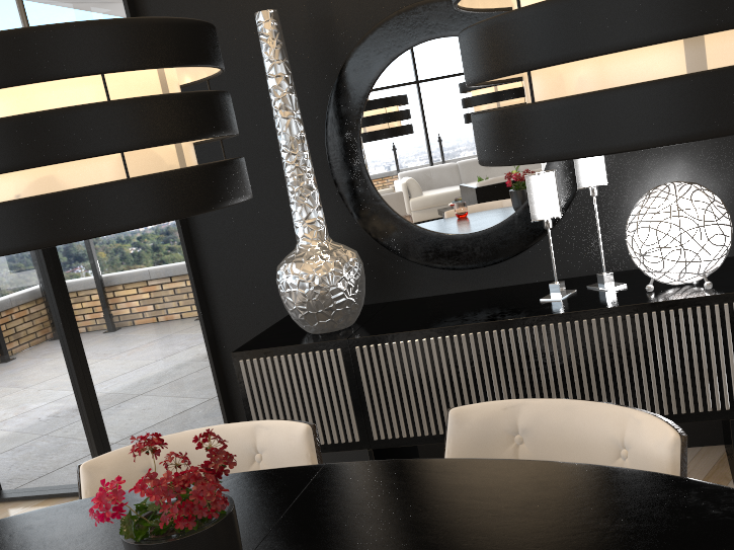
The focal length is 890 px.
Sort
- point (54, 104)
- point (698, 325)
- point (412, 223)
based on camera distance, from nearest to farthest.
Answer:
point (54, 104) → point (698, 325) → point (412, 223)

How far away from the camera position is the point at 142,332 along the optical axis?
13.8 feet

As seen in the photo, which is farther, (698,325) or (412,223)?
(412,223)

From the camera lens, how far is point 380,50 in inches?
142

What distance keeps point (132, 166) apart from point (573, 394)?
2.19 m

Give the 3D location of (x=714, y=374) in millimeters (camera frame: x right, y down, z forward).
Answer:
(1160, 331, 2923)

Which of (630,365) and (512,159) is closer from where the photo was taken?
(512,159)

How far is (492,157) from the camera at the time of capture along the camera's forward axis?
1.06 m

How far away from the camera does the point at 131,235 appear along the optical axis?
4123 mm

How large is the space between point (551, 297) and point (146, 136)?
2.33 meters

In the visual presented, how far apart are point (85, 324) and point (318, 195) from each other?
1.52 metres

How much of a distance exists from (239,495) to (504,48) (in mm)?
1287

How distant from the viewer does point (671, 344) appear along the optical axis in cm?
296

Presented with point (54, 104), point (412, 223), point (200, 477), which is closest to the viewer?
point (54, 104)

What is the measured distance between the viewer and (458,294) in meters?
3.71

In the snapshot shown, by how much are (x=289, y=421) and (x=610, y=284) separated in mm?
1532

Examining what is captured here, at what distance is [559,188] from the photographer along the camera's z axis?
3.52m

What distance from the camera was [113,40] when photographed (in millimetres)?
1153

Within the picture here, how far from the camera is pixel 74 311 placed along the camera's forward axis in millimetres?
4292

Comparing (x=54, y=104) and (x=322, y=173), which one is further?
(x=322, y=173)

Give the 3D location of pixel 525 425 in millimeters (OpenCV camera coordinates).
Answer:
(374, 355, 2070)

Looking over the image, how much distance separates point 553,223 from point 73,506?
7.15 feet

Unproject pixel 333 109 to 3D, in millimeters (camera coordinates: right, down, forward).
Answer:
(-135, -673, 3716)
